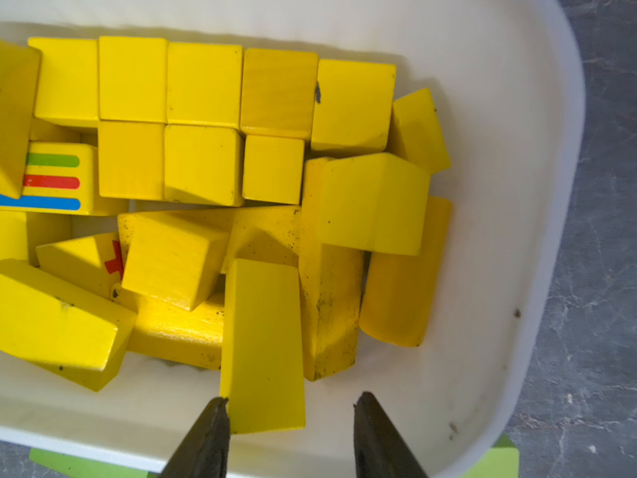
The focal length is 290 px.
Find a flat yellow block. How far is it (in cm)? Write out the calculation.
Location: (261, 345)
Opposite edges: (222, 346), (302, 344)
Size in pixels = sqrt((302 - 222)^2 + (346 - 344)^2) = 80 px
Actual size: about 3.0 cm
Distance = focal length * actual size / size in pixels = 290 * 3.0 / 80 = 10.9 cm
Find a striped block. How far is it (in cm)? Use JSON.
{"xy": [53, 181], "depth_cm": 12.7}
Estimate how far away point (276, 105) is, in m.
0.121
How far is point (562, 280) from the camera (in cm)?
14.9
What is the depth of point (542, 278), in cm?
8.7
